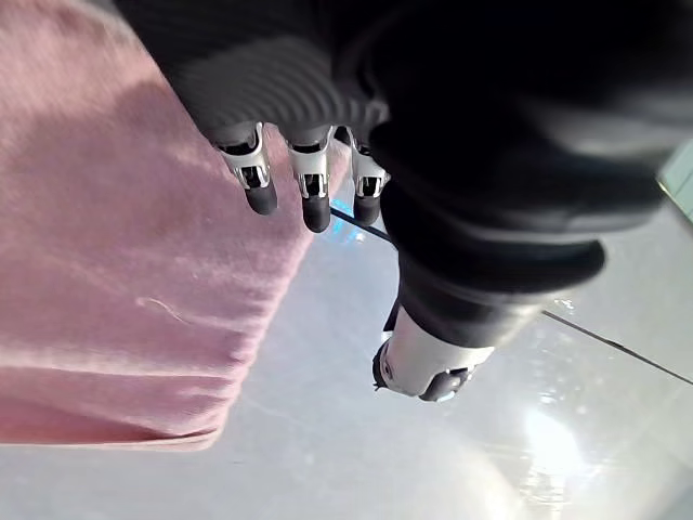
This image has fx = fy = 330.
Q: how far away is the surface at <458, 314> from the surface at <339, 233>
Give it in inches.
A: 10.7 in
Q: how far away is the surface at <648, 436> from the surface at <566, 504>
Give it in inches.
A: 9.6 in
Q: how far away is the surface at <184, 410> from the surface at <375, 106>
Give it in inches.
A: 12.9 in
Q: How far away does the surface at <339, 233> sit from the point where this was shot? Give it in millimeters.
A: 335 mm
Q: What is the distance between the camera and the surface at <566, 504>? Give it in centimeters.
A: 71.5 cm
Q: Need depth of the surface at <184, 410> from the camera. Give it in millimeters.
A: 300 mm
